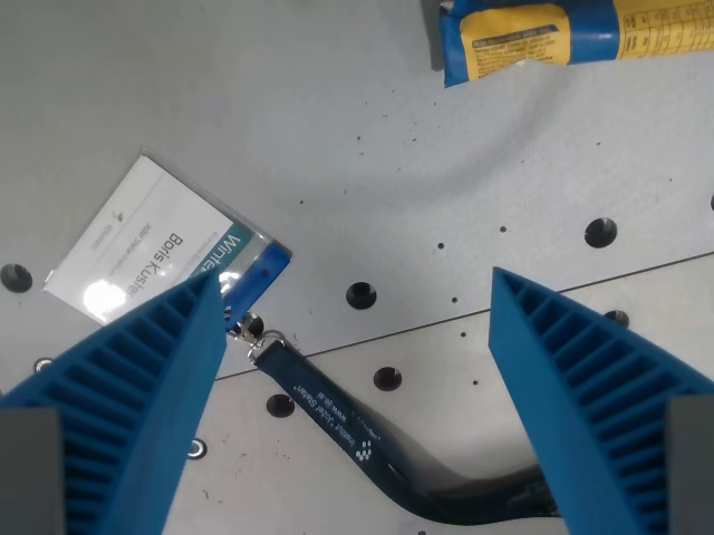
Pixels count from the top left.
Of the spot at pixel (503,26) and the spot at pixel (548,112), the spot at pixel (503,26) is higher.
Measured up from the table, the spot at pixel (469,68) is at 0.024 m.
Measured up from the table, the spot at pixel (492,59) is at 0.027 m.
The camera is 0.357 m above the table.
